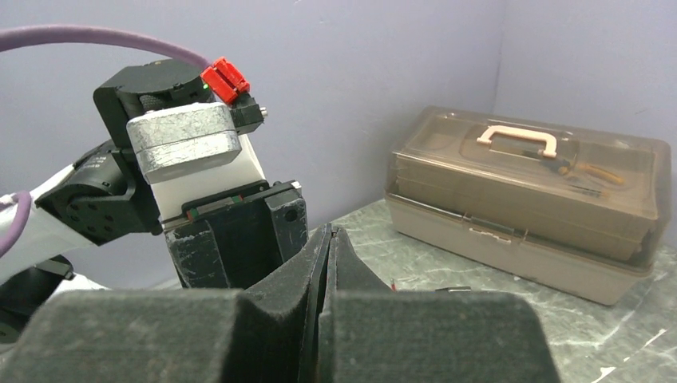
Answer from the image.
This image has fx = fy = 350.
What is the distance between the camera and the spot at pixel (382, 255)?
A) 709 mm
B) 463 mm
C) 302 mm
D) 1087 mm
A
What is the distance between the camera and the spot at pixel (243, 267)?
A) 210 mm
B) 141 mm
A
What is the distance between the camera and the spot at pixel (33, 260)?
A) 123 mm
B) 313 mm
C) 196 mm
B
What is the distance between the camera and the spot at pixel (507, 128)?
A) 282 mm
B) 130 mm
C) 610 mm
C
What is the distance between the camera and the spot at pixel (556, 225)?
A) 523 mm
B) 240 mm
A
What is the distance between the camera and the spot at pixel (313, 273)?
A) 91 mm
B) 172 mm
A
